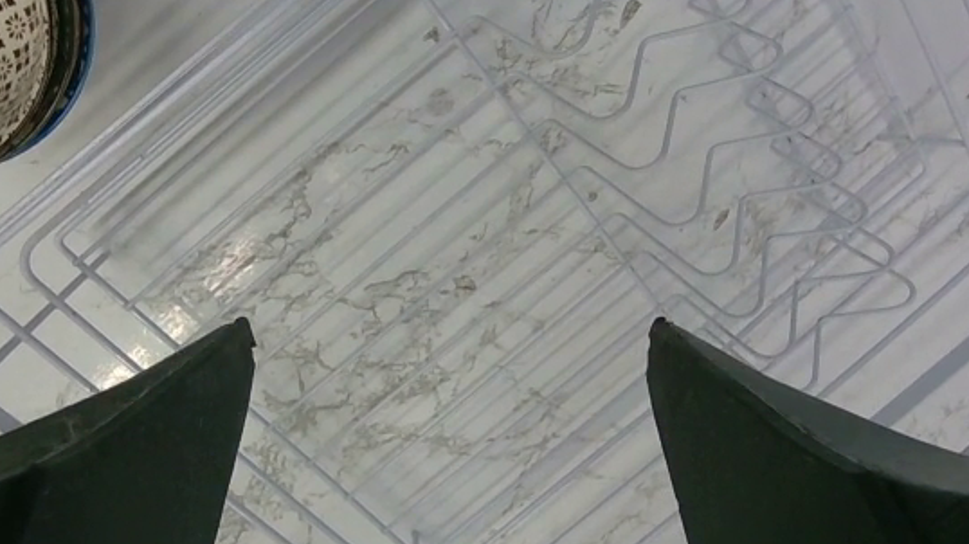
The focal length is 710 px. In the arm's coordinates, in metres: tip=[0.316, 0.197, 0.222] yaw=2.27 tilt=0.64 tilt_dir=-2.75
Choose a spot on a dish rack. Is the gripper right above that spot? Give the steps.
Dish rack: at (622, 76)
Spot straight below the gripper: (357, 179)
Offset right in the image: about 0.136 m
Offset up in the image: about 0.047 m
Image right, in the arm's axes = (cos(yaw), sin(yaw)) = (cos(2.27), sin(2.27)) = (-0.644, 0.765)
Image up, in the arm's axes = (-sin(yaw), cos(yaw)) = (-0.765, -0.644)
Move = offset right * image right + offset up * image up = 0.136 * (-0.644, 0.765) + 0.047 * (-0.765, -0.644) = (-0.124, 0.074) m
Target = tip + move = (0.316, 0.197) + (-0.124, 0.074) = (0.192, 0.271) m
Length of the move = sqrt((-0.124)^2 + 0.074^2) = 0.144 m
Lined up (within 0.02 m)? 0.144 >= 0.02, so no
